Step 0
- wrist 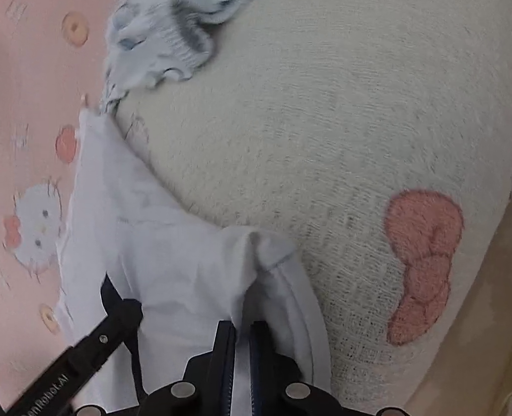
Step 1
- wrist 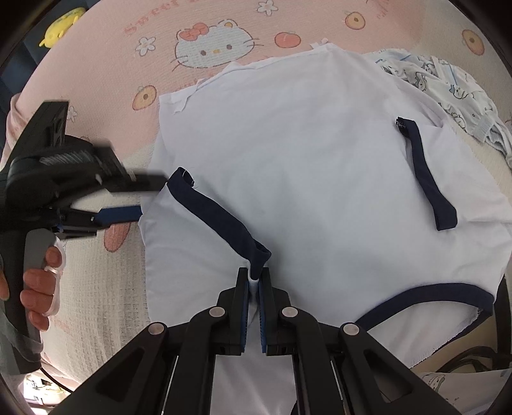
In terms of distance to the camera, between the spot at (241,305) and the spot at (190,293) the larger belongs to the spot at (190,293).
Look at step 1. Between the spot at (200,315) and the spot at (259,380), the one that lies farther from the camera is the spot at (259,380).
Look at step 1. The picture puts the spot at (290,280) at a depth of 12.7 cm.
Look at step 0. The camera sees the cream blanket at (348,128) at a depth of 11.1 cm.
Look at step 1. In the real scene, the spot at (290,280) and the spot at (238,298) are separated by 5.0 cm, point to point.
